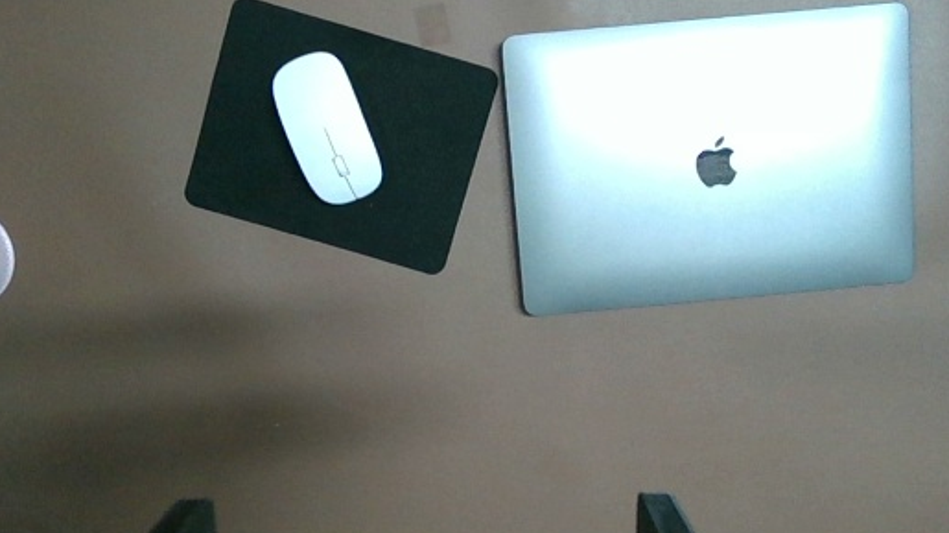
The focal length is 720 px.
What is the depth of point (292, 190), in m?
0.54
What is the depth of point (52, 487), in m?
0.57
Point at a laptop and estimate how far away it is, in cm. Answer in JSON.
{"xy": [704, 159], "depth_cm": 53.6}
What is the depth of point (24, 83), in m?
0.53
